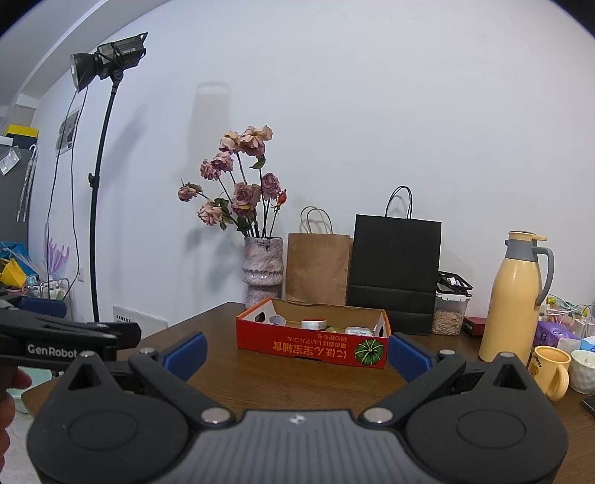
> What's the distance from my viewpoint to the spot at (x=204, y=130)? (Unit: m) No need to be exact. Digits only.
1.00
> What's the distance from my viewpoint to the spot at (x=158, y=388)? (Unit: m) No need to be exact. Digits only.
0.06
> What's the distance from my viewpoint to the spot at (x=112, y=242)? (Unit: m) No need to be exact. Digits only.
1.21
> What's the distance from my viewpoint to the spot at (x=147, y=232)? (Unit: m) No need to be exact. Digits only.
1.13
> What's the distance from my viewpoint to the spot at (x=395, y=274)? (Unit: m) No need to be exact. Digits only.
0.75
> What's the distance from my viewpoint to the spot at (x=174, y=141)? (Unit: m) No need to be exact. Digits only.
1.04
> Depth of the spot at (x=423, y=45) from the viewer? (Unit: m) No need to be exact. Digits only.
0.72
